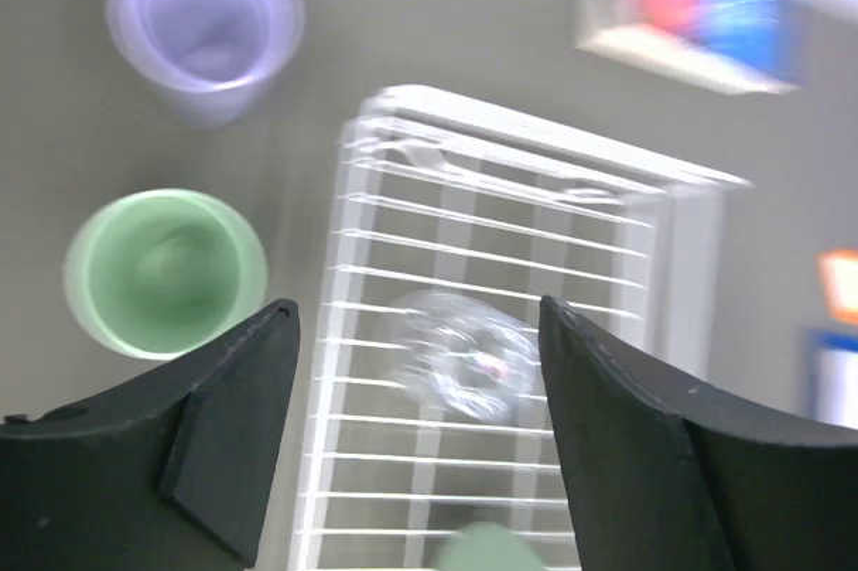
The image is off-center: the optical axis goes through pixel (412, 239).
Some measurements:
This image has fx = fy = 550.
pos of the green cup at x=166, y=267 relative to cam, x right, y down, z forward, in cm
(-17.9, 2.0, 40.0)
